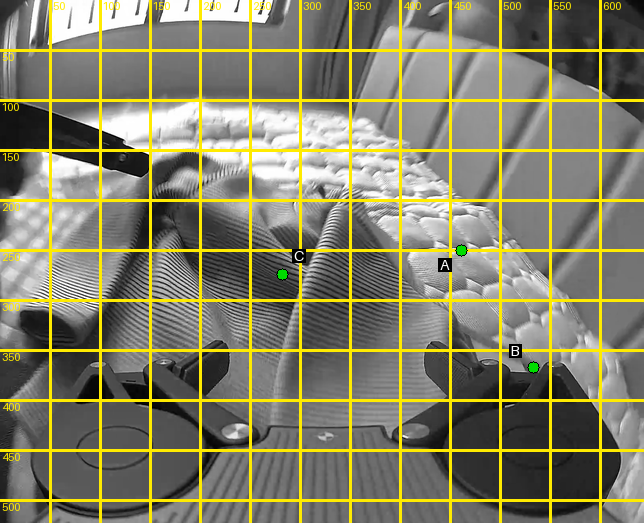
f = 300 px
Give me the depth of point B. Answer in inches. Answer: Around 9.7 inches.
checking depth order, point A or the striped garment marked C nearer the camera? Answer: The striped garment marked C.
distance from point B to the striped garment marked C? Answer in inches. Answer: Around 10.5 inches.
